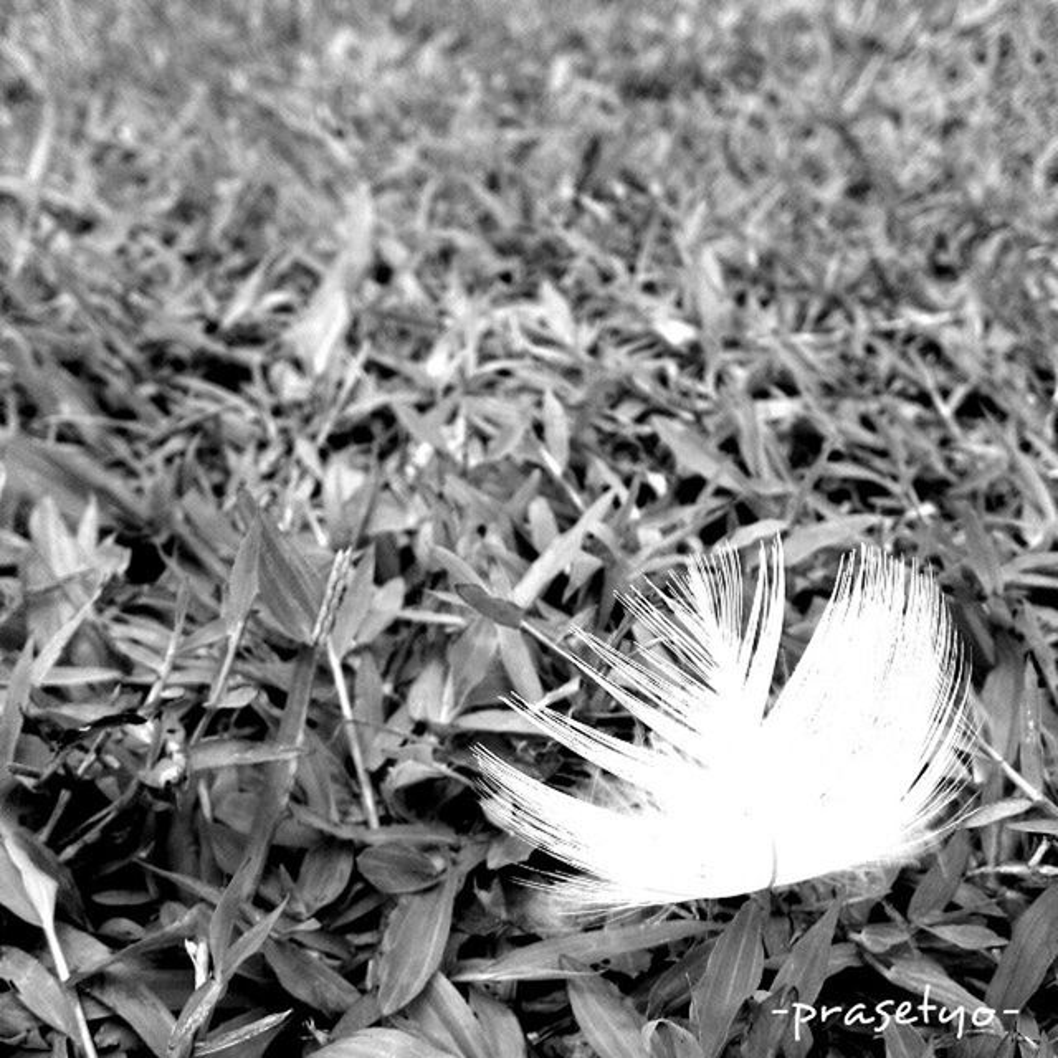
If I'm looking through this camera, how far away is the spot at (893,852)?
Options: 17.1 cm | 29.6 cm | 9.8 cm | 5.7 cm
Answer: 29.6 cm
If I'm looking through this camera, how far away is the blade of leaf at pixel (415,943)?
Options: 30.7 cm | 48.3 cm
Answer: 30.7 cm
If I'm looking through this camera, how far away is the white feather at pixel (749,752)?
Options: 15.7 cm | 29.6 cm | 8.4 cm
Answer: 29.6 cm
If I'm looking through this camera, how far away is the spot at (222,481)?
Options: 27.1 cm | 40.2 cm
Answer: 40.2 cm
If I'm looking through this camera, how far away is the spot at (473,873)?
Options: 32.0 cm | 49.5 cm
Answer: 32.0 cm
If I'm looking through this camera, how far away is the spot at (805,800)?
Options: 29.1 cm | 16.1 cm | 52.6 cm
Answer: 29.1 cm
